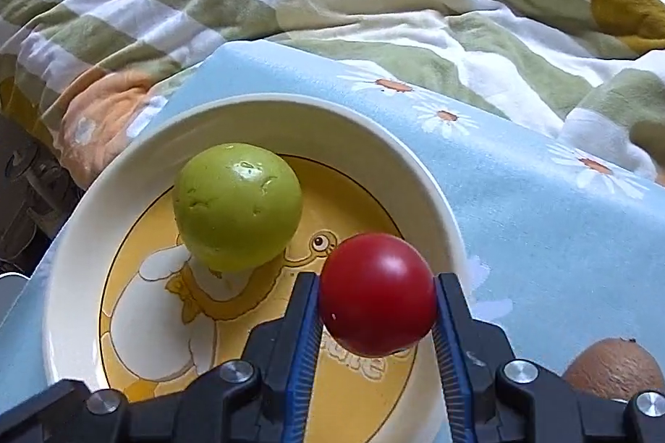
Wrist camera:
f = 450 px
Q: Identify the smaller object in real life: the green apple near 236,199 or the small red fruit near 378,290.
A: the small red fruit
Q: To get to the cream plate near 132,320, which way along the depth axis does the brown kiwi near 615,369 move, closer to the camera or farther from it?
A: farther
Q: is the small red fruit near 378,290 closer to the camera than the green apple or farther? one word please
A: closer
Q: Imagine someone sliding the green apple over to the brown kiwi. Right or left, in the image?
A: right
